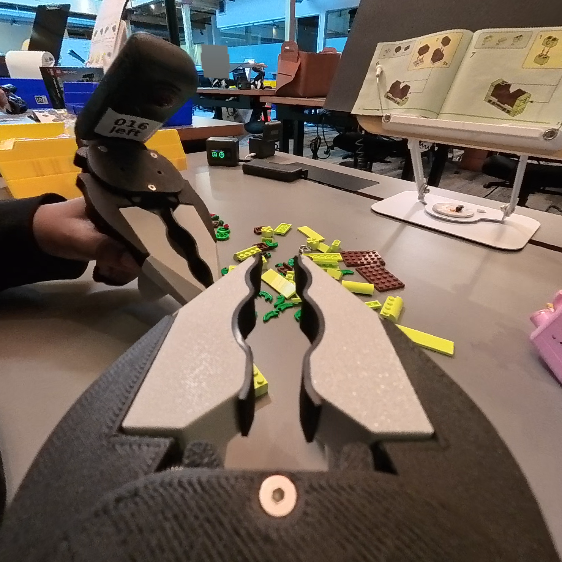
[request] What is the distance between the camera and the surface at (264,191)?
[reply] ~60.6cm
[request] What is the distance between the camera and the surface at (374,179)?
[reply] ~69.9cm
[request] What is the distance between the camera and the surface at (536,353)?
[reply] ~25.0cm
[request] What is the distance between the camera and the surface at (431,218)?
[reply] ~49.0cm
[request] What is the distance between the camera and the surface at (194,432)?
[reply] ~6.3cm
